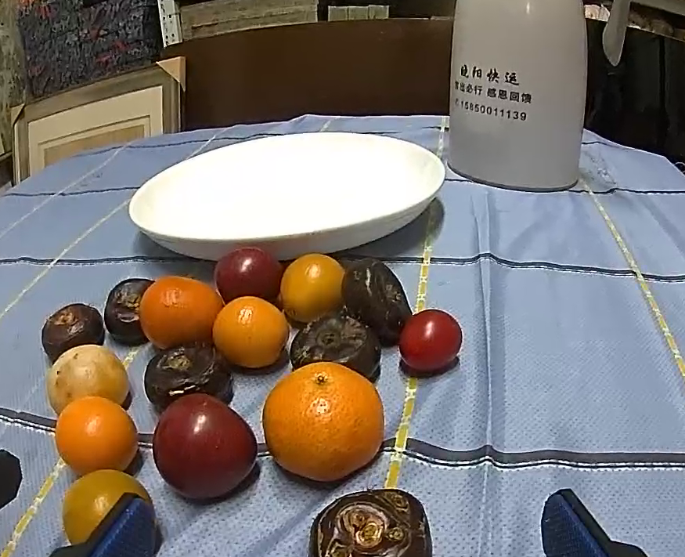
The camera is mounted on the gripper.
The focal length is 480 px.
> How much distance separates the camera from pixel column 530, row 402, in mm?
206 mm
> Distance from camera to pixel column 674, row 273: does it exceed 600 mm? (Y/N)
N
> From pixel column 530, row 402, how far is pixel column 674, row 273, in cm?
19.2 cm
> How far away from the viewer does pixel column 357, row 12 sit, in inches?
45.4 in
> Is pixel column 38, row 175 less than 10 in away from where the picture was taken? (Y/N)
N
